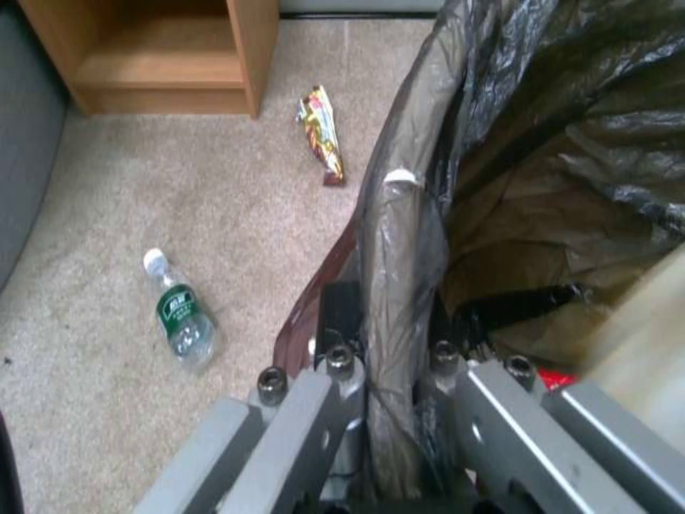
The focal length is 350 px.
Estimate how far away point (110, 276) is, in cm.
62.6
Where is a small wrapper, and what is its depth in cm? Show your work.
Location: (315, 109)
Edge pixels: (310, 93), (327, 185)
Size in pixels = √((327 − 310)² + (185 − 93)²) = 94 px
True size ≈ 18.5 cm
Depth = focal length × true size ÷ size in pixels = 350 × 18.5 ÷ 94 = 68.9 cm
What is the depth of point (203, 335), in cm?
52.5
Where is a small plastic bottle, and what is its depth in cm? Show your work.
Location: (186, 325)
Edge pixels: (149, 251), (206, 365)
Size in pixels = √((206 − 149)² + (365 − 251)²) = 127 px
True size ≈ 19.7 cm
Depth = focal length × true size ÷ size in pixels = 350 × 19.7 ÷ 127 = 54.3 cm
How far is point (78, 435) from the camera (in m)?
0.513
